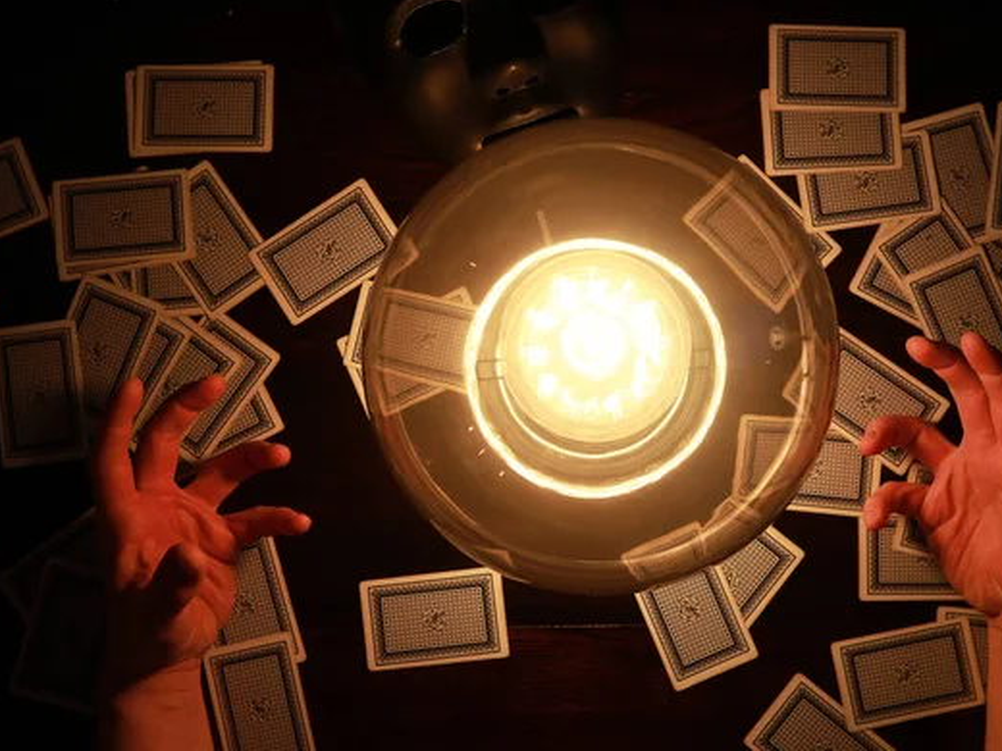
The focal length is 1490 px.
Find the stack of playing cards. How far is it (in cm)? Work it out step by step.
Pixel: (199, 108)
Edge pixels: (128, 114), (272, 104)
Span in the image = sqrt((272 - 128)^2 + (114 - 104)^2) = 144 px
Actual span: about 9.1 cm
Distance = focal length * actual span / span in the image = 1490 * 9.1 / 144 = 94.2 cm
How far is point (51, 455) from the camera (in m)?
0.941
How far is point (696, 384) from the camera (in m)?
0.687
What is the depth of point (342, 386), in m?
0.932
